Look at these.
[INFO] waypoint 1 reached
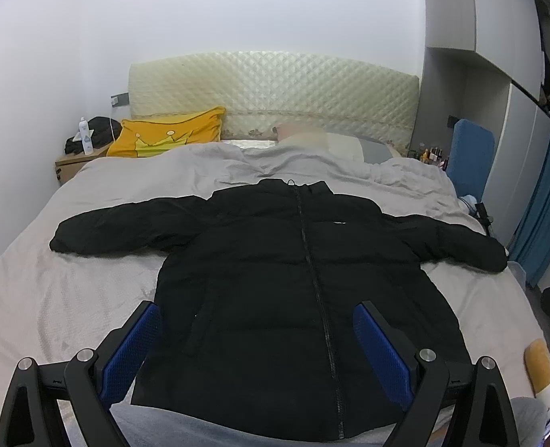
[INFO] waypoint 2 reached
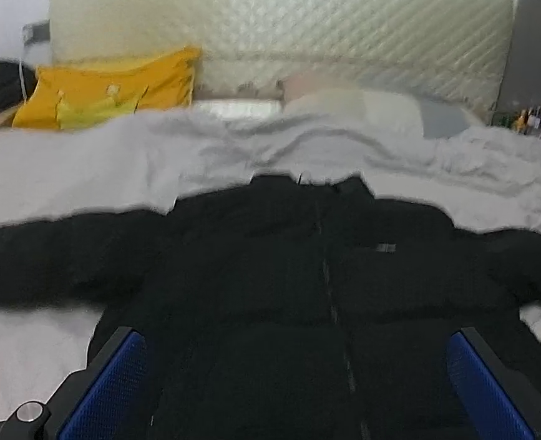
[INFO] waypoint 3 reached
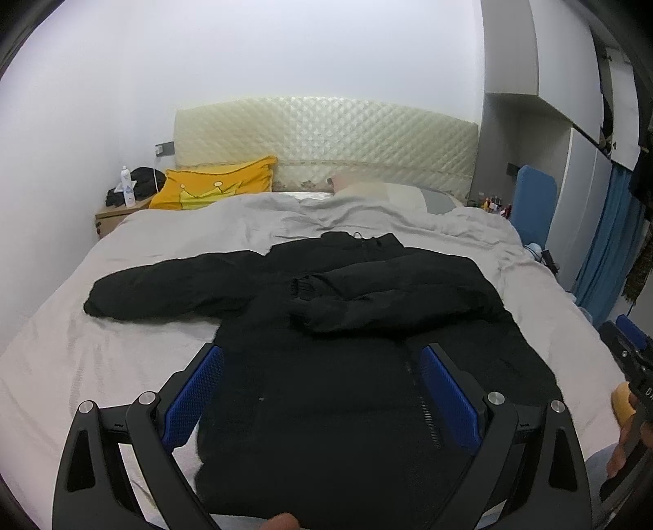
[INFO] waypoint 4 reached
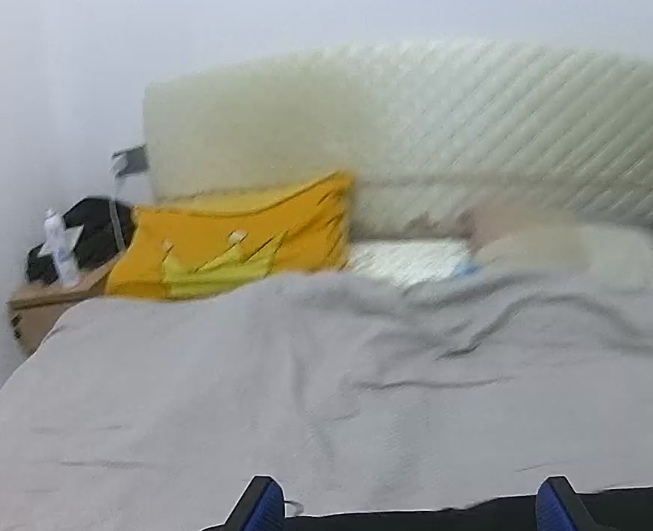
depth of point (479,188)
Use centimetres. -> 112.5
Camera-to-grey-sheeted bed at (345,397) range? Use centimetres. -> 59.9
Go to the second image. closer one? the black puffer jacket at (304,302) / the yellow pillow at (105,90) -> black puffer jacket
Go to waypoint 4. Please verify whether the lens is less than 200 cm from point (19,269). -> yep
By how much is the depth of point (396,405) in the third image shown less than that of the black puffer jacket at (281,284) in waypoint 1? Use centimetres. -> 15.8
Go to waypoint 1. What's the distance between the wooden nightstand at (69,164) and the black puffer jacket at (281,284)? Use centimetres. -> 143.0
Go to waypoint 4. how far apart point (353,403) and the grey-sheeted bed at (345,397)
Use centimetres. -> 1.5
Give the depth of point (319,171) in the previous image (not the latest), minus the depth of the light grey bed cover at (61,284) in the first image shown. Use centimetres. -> 83.7
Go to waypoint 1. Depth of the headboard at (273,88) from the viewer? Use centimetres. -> 120.5
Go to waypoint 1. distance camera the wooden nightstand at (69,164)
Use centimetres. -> 104.2
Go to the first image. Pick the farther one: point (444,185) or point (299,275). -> point (444,185)
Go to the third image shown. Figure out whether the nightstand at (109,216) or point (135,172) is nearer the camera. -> nightstand at (109,216)
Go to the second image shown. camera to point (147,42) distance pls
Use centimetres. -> 120.5
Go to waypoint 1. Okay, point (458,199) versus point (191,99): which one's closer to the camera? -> point (458,199)
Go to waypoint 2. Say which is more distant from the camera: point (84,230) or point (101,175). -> point (101,175)
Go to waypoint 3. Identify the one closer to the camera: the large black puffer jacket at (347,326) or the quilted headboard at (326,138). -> large black puffer jacket
